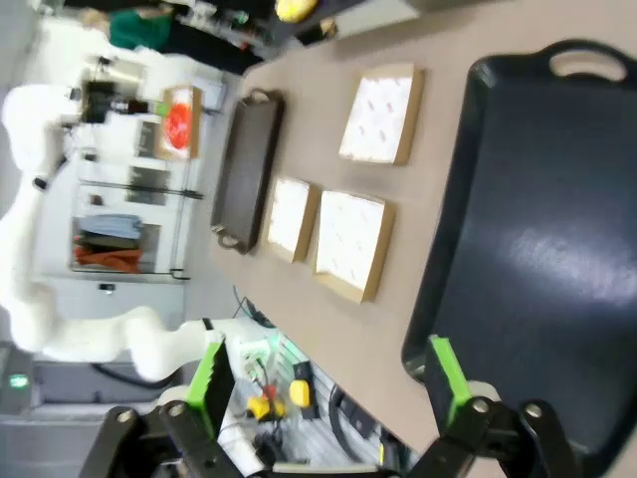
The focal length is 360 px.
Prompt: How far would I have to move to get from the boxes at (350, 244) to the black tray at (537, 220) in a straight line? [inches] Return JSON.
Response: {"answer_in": 11.0}

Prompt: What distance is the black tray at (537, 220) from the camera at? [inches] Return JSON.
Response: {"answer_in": 12.5}

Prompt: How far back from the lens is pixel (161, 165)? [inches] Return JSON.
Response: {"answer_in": 143.8}

